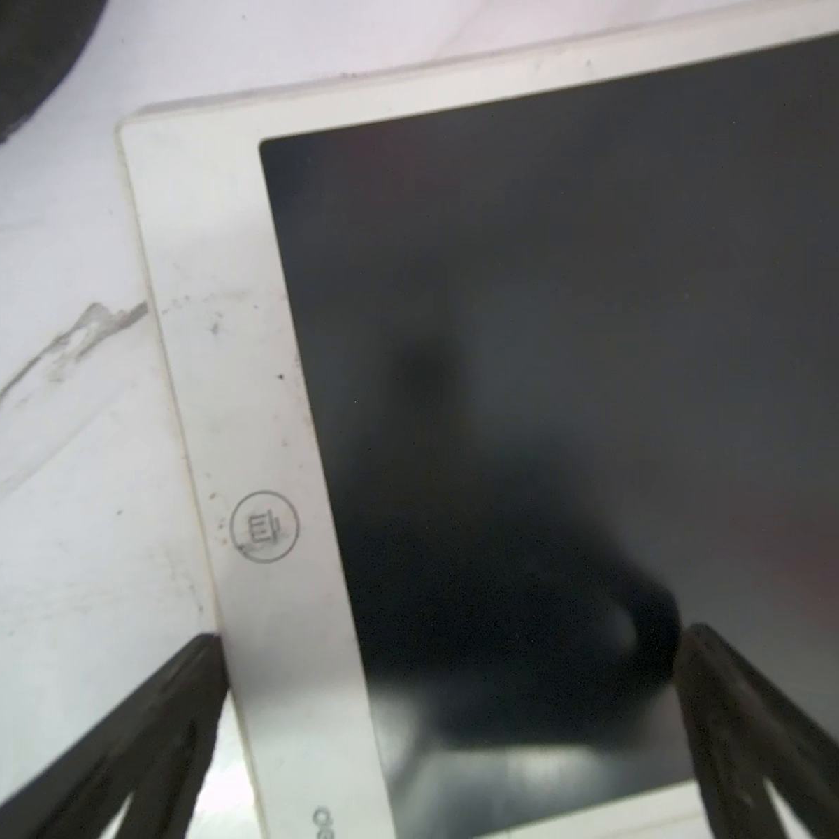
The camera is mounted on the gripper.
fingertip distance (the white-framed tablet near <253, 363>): 70 mm.
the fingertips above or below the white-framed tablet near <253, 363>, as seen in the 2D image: Below.
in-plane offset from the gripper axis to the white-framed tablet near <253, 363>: 39 mm to the left, 52 mm up.
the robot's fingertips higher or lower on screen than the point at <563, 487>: Lower.
